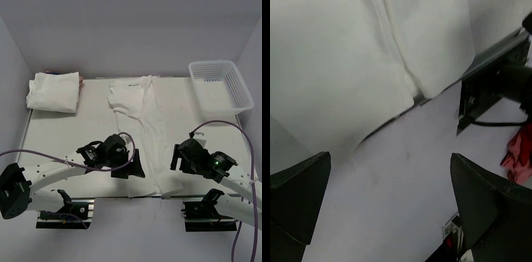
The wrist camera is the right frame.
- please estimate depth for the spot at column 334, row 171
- About 248 millimeters
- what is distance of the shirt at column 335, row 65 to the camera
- About 192 millimeters
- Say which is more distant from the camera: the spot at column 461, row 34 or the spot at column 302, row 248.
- The spot at column 461, row 34
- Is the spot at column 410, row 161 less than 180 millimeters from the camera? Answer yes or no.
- No
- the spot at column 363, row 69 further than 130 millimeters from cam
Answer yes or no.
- Yes
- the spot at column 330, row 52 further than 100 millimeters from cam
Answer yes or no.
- Yes
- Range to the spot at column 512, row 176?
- About 836 millimeters
